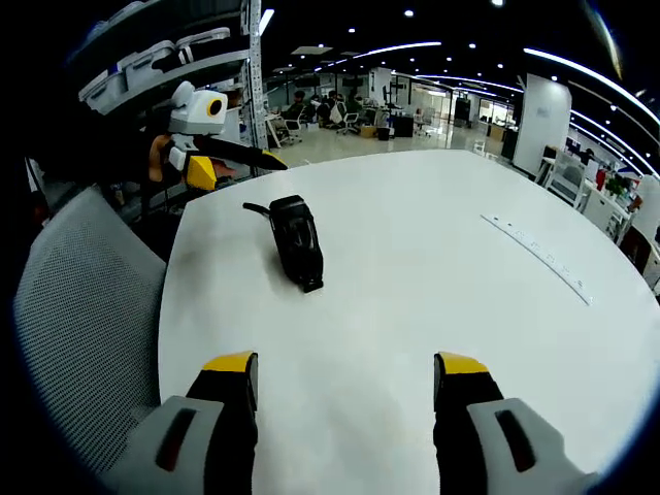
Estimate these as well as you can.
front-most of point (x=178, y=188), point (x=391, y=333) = Point (x=391, y=333)
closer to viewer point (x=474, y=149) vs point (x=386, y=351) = Point (x=386, y=351)
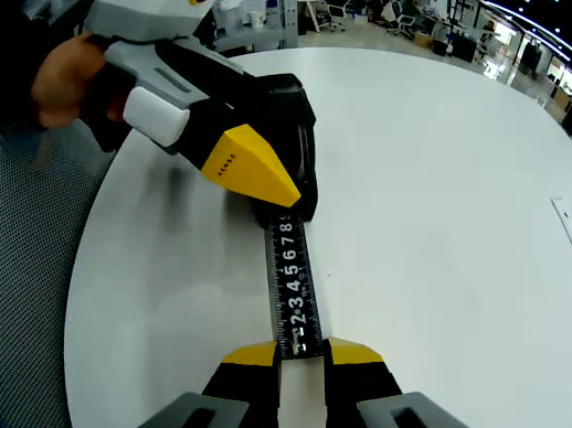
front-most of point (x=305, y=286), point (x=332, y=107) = Point (x=305, y=286)
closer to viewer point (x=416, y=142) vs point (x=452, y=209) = Point (x=452, y=209)
